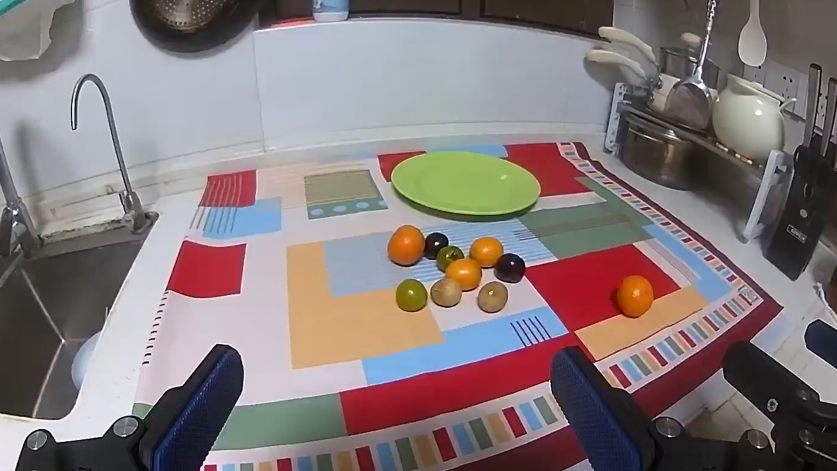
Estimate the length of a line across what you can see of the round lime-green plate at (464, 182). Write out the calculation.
Actual size ≈ 21.9 cm
Edges: (390, 174), (539, 193)
Apparent size = √((539 − 390)² + (193 − 174)²) = 150 px
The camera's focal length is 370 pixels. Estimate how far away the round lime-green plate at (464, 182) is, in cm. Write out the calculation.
Distance from the camera = focal length × actual size / apparent size = 370 × 21.9 / 150 = 54.0 cm
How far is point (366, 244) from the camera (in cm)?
42.4
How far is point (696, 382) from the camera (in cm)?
23.4
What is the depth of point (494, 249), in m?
0.374
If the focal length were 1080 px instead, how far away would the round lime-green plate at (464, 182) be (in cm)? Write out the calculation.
Distance from the camera = focal length × actual size / apparent size = 1080 × 21.9 / 150 = 157.7 cm
